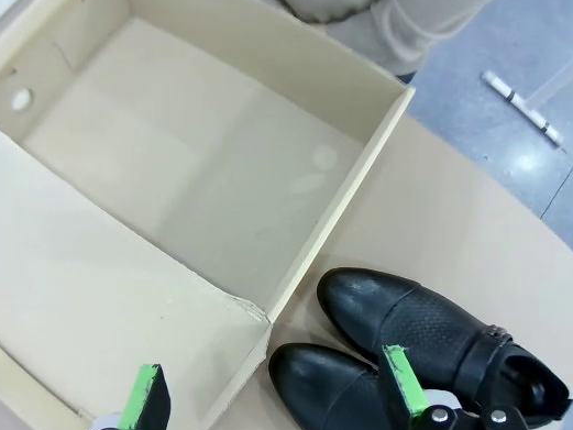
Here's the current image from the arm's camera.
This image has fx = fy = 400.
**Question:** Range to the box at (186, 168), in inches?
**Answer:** That's 15.2 in.

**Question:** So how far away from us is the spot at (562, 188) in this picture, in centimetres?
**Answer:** Roughly 148.2 cm.

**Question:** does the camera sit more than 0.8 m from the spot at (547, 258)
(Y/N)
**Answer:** N

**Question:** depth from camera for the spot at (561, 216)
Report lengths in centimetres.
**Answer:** Estimated at 144.5 cm.

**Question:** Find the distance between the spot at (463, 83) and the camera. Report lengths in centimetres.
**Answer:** Its depth is about 154.4 cm.

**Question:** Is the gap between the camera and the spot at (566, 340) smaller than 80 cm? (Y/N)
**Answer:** Y

